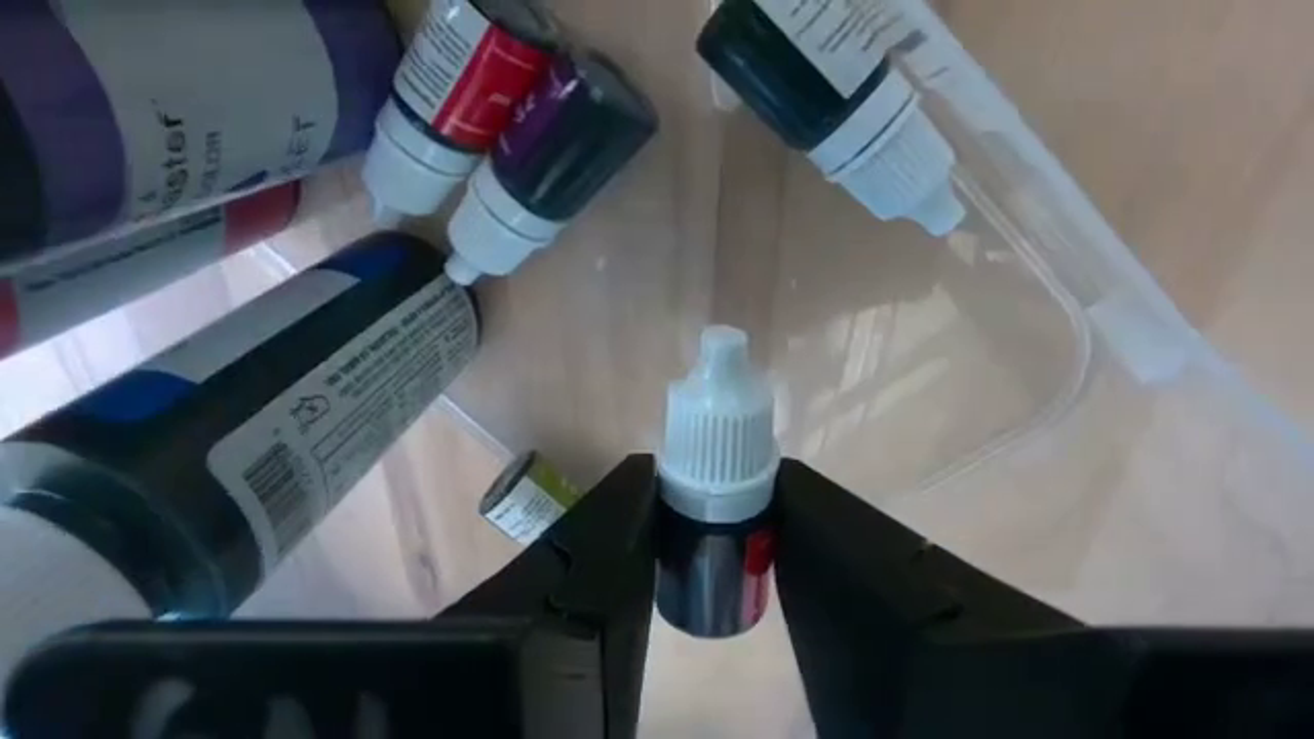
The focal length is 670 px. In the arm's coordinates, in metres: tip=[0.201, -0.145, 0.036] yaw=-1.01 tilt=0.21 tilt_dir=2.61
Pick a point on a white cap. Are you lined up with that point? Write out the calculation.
White cap: at (719, 460)
Going straight down, the gripper lands at: (723, 491)
Gap right in the image ≈ 0.001 m
Gap up in the image ≈ 0.016 m
Image right, in the arm's axes = (cos(yaw), sin(yaw)) = (cos(-1.01), sin(-1.01)) = (0.532, -0.847)
Image up, in the arm's axes = (-sin(yaw), cos(yaw)) = (0.847, 0.532)
Move = gap right × image right + gap up × image up = 0.001 × (0.532, -0.847) + 0.016 × (0.847, 0.532) = (0.014, 0.008) m
New position = tip + move = (0.201, -0.145) + (0.014, 0.008) = (0.215, -0.137) m
Length of the move = √(0.014² + 0.008²) = 0.016 m
Lined up (within 0.02 m)? 0.016 < 0.02, so yes
